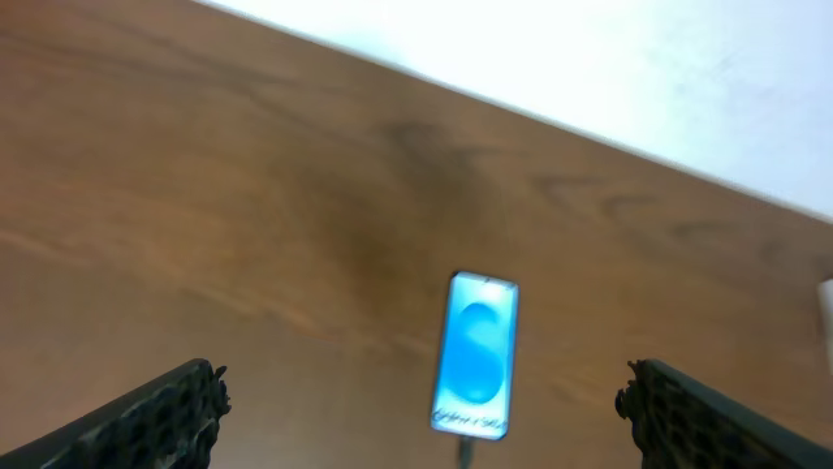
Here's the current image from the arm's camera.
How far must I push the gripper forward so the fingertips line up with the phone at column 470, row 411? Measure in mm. 222 millimetres.
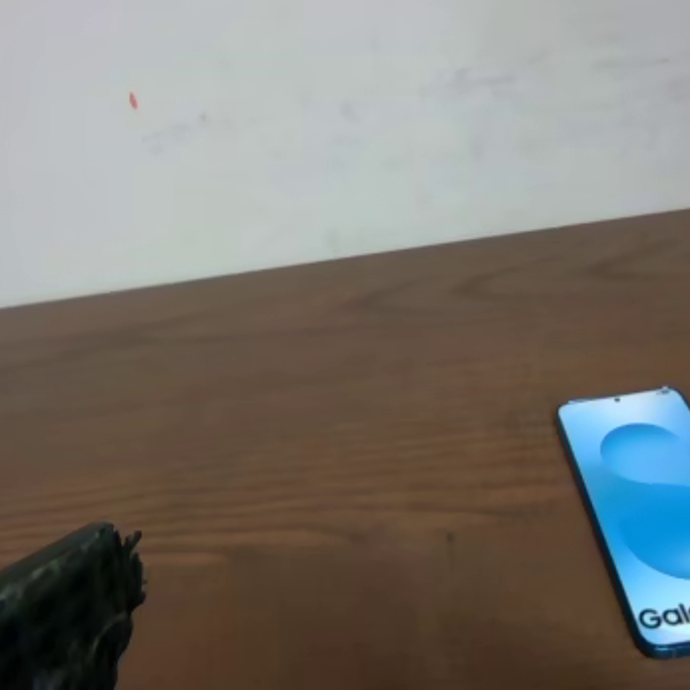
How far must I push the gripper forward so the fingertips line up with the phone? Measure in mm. 171 millimetres.
